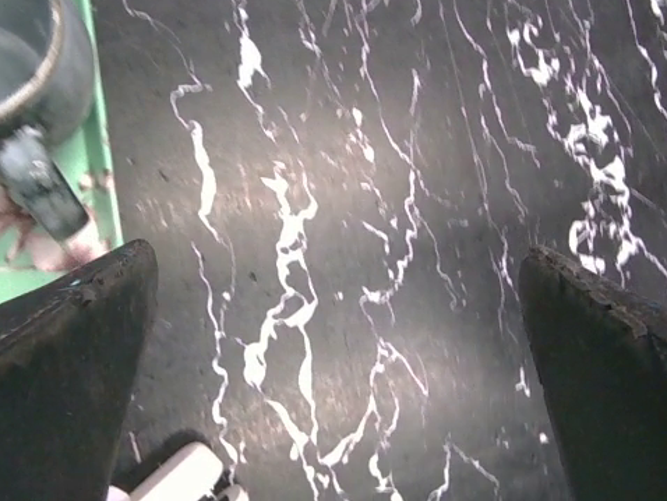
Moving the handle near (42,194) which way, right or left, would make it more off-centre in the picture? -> left
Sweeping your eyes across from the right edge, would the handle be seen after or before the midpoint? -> after
